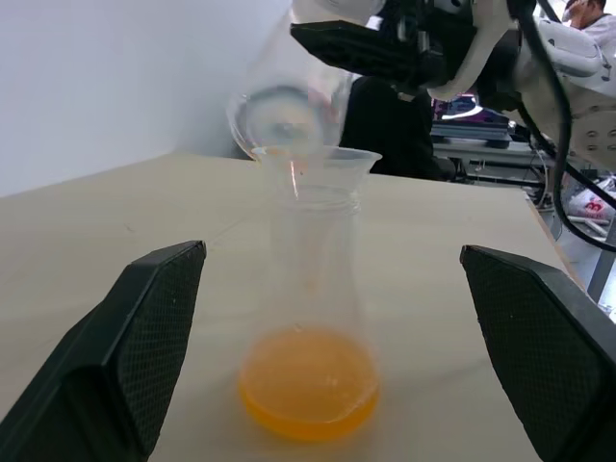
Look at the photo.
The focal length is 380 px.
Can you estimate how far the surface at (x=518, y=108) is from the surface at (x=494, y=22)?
7.5cm.
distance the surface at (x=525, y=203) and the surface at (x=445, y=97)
55.5cm.
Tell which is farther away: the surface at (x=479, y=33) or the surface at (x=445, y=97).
The surface at (x=445, y=97).
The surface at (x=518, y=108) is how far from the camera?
24.7cm.
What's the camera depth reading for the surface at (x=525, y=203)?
68.9cm.
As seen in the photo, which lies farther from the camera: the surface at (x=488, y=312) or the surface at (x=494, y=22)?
The surface at (x=494, y=22).
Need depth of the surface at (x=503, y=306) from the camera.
8.1cm.
